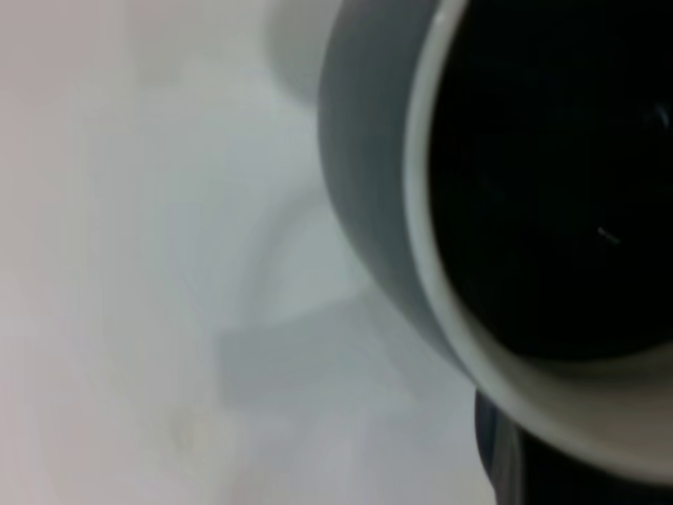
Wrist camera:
Estimate depth: the surface at (309, 425). Answer in centimetres.
=> Around 19.8 cm
The surface at (87, 64) to the surface at (229, 23), how far (centimetres)?
=> Around 3.8 cm
Which one is farther, camera-wise: the surface at (341, 358) or the surface at (229, 23)?
=> The surface at (341, 358)
Measure the surface at (20, 296) to the surface at (84, 314), straight line. Answer in centimetres.
=> Around 1.8 cm
Distance of the surface at (80, 202) from the lens (centimetres)?
=> Around 17.5 cm
Distance between the surface at (341, 358) and the surface at (309, 425) please
Answer in centimetres.
=> Around 2.4 cm
